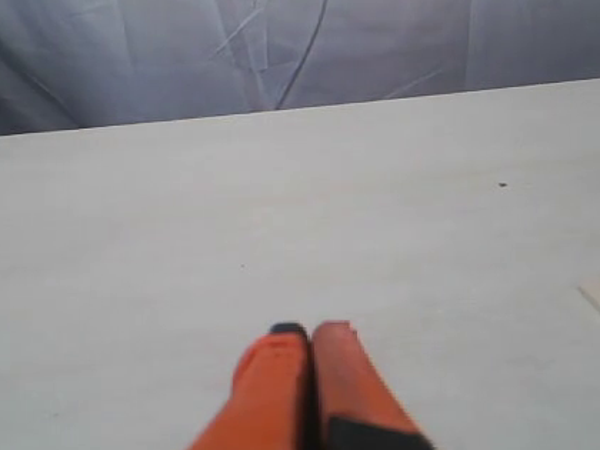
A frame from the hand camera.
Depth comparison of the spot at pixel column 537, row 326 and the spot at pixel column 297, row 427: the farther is the spot at pixel column 537, row 326.
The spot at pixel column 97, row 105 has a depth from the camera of 86 cm.
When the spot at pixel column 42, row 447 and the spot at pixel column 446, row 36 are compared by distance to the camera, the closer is the spot at pixel column 42, row 447.
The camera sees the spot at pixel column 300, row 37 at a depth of 81 cm.
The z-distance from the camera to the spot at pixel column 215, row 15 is 78 cm.
